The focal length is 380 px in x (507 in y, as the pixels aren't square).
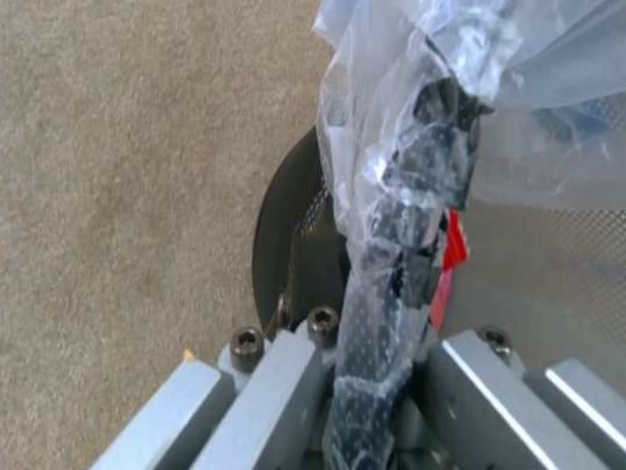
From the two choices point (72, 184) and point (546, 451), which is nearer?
point (546, 451)

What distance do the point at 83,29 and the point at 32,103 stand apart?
0.246 feet

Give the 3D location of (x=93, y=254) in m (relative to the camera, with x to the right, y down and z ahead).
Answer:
(-0.206, 0.014, 0.353)

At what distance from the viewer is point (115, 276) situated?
13.92 inches

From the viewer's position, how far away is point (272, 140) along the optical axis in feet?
1.303

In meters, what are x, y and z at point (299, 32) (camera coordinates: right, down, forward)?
(-0.014, -0.168, 0.419)

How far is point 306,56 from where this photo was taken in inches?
16.41

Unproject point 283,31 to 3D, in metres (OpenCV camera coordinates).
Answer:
(-0.032, -0.168, 0.416)

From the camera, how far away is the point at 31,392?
1.077 feet

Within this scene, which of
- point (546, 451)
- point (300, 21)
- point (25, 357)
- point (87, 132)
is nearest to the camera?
point (546, 451)

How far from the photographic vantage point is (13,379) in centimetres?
32.7

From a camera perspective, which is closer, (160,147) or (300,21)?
(160,147)

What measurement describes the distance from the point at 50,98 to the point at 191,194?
15.6 cm

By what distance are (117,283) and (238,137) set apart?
157mm

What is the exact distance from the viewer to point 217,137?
1.272 feet

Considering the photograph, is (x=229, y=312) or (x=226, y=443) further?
(x=229, y=312)

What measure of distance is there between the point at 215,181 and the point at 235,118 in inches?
2.16

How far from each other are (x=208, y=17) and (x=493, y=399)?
411 mm

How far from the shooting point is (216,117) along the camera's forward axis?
39.1cm

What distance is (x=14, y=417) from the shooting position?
1.061 feet

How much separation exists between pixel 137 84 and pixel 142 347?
19.6 cm

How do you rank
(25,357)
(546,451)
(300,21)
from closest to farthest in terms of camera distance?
(546,451) → (25,357) → (300,21)

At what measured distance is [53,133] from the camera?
14.28 inches
